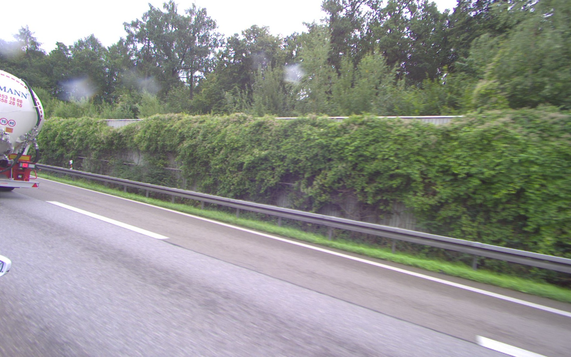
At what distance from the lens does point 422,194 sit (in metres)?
9.28

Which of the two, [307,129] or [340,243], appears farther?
[307,129]

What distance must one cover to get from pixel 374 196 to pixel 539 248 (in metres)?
4.59

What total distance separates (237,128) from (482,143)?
9.58 meters

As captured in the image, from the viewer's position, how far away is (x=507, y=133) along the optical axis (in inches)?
326

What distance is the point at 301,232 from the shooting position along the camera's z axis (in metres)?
9.65

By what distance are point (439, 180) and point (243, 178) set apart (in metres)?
7.88

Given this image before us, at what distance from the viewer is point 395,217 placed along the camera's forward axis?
34.2 feet

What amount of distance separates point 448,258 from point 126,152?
1898cm

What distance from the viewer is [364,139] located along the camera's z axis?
10.1 m

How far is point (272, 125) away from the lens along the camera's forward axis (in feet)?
41.1

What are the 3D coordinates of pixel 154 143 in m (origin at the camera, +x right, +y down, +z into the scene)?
(-7.47, -2.35, 16.56)

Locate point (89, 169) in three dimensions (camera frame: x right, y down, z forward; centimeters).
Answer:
(-1391, -114, 2065)

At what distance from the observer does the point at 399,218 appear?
10.4m

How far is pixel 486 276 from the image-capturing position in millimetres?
6733

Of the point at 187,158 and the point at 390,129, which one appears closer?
the point at 390,129

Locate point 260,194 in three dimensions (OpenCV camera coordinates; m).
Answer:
(-1.21, 0.32, 13.18)

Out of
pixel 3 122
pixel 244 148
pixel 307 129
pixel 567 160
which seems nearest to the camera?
pixel 567 160

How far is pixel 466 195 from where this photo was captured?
8.65 m

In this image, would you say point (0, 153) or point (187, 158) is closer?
point (0, 153)

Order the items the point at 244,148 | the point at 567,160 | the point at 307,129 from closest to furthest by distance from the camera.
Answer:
1. the point at 567,160
2. the point at 307,129
3. the point at 244,148

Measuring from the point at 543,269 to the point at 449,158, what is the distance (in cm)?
364

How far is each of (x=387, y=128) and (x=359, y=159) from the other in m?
1.36
